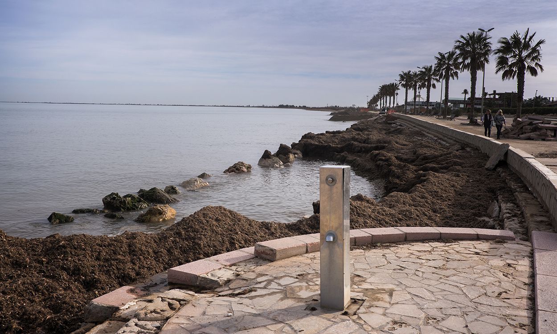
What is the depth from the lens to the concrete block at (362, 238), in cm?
644.9
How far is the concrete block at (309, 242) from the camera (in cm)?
614.1
